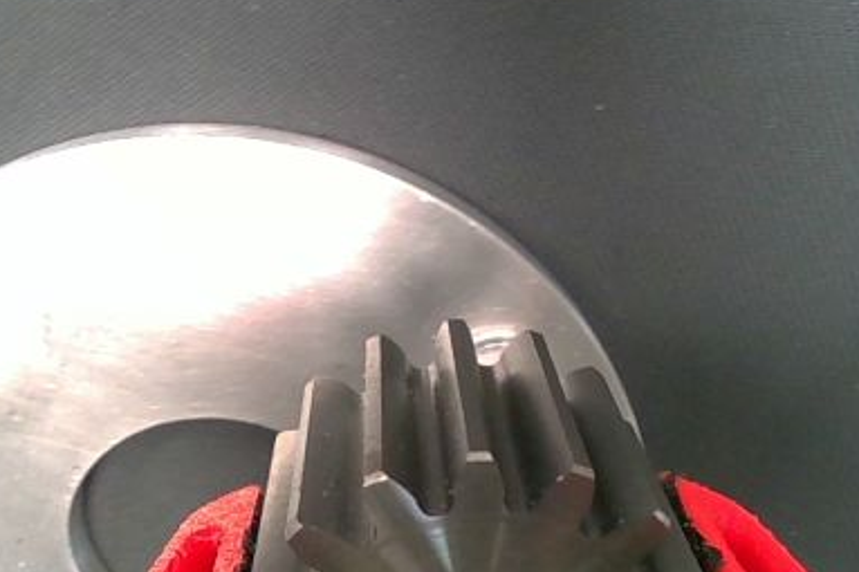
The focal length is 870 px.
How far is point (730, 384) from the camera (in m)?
0.135
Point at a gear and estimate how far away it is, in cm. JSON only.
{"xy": [474, 557], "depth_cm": 7.5}
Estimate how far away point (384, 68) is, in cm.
11.6
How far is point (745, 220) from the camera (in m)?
0.124
